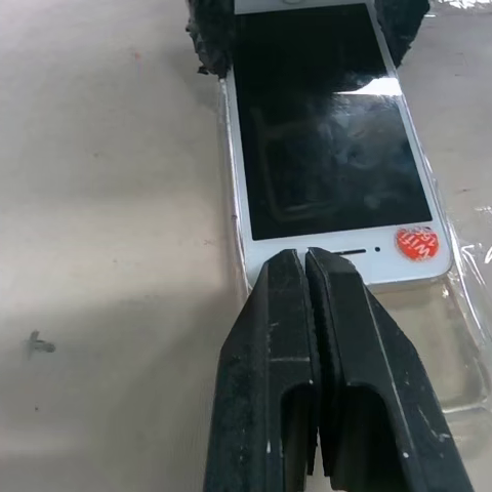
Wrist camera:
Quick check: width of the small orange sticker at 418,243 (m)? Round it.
0.01 meters

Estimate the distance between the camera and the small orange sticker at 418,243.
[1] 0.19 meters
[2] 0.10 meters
2

